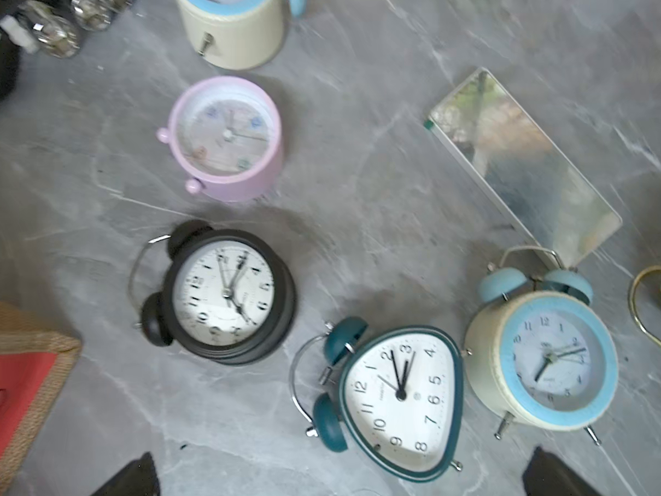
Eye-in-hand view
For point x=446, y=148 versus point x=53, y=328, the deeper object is point x=446, y=148.
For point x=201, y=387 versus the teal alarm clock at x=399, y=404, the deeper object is point x=201, y=387.
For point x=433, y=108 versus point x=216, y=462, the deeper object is point x=433, y=108.
